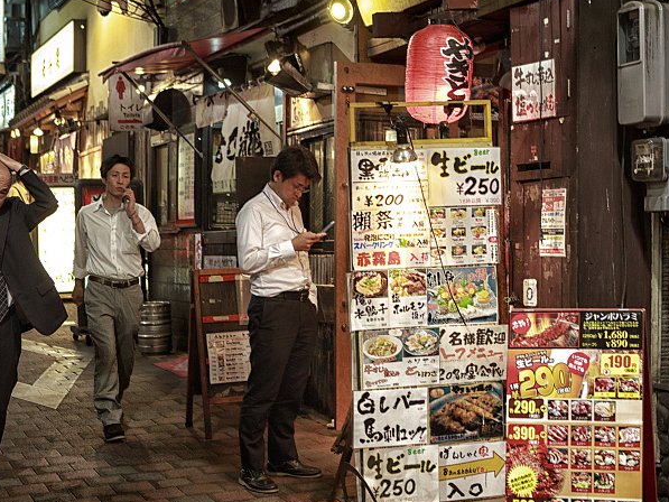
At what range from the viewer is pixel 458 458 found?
696cm

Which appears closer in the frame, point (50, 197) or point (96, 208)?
point (50, 197)

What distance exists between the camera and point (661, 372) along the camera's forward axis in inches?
288

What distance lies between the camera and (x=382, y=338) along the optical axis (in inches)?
268

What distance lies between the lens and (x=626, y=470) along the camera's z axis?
5.61m

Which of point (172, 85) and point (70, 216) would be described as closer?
point (172, 85)

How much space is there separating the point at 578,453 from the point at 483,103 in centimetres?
272

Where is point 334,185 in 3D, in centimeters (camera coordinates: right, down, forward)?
(0, -67, 1049)

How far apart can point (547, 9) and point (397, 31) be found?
2245 millimetres

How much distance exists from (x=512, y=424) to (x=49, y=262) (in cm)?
1752

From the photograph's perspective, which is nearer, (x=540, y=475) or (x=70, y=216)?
(x=540, y=475)

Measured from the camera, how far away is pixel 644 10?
691cm

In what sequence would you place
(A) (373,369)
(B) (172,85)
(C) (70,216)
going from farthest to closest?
(C) (70,216) > (B) (172,85) > (A) (373,369)

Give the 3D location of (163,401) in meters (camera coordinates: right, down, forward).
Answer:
(-1.97, 1.73, 11.71)

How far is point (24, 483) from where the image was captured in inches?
316

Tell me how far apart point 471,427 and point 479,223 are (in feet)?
4.59

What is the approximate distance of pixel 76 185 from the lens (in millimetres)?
16925

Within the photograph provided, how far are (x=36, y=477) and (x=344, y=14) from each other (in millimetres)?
5790

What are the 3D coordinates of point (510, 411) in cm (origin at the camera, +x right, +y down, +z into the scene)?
(98, 90, 569)

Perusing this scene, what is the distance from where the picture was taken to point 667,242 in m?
7.30

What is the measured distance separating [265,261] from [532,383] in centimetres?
259

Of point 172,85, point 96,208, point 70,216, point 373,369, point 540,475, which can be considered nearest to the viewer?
point 540,475

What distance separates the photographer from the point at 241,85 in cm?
1411
